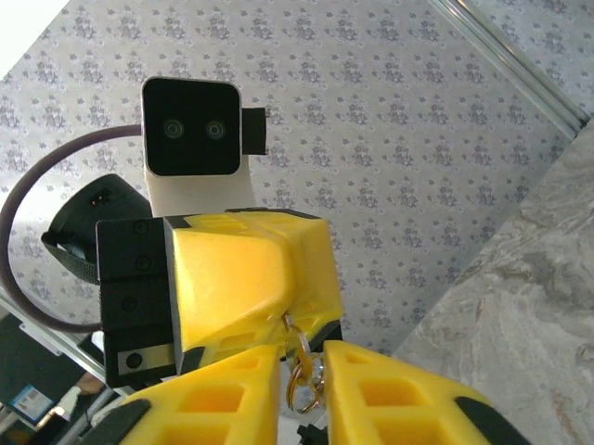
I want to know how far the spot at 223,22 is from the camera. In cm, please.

72.4 centimeters or so.

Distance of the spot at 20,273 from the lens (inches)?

Maybe 28.7 inches.

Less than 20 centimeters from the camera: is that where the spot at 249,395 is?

Yep.

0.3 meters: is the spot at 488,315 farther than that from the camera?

Yep.

